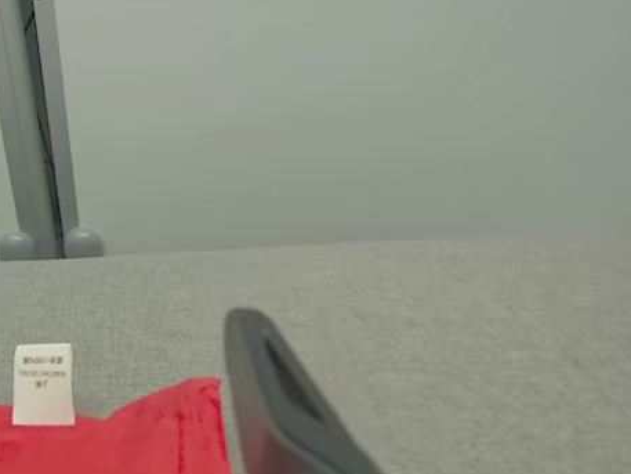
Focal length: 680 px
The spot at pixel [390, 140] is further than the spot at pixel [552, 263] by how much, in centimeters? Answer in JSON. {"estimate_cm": 26.8}
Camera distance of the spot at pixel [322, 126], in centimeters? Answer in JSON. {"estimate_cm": 65.4}
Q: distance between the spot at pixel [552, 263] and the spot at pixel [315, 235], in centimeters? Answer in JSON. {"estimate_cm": 32.5}
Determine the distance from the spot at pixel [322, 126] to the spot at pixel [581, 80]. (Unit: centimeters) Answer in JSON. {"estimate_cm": 21.9}
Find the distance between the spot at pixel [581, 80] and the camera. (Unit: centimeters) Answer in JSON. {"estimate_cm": 68.1}
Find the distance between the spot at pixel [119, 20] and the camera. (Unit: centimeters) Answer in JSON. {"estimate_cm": 57.2}
